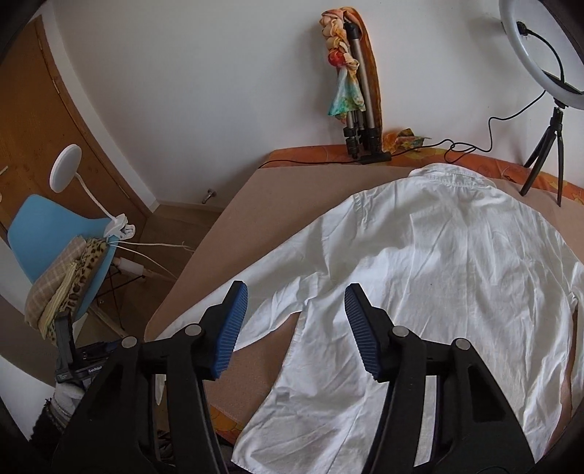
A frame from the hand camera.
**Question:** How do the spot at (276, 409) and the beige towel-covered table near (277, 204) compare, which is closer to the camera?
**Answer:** spot at (276, 409)

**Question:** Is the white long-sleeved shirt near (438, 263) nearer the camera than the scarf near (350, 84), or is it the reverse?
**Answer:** white long-sleeved shirt

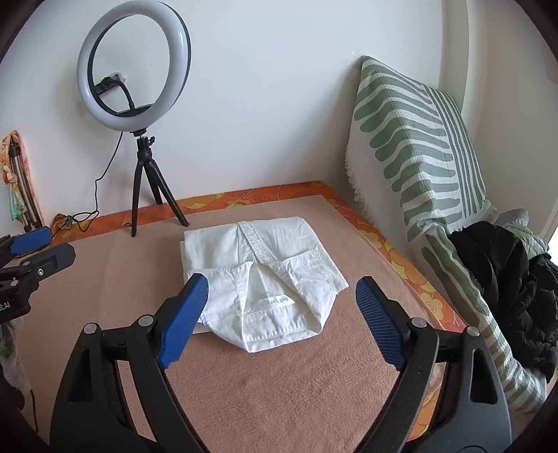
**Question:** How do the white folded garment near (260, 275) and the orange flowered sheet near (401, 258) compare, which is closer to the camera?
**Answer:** white folded garment

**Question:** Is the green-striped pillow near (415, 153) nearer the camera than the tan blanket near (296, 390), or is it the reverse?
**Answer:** tan blanket

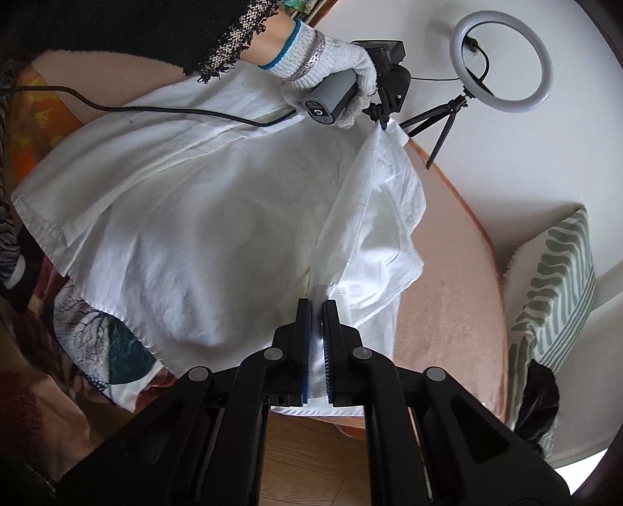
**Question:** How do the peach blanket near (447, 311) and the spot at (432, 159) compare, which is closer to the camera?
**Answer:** peach blanket near (447, 311)

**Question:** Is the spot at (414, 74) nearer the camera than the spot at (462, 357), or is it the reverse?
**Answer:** spot at (462, 357)

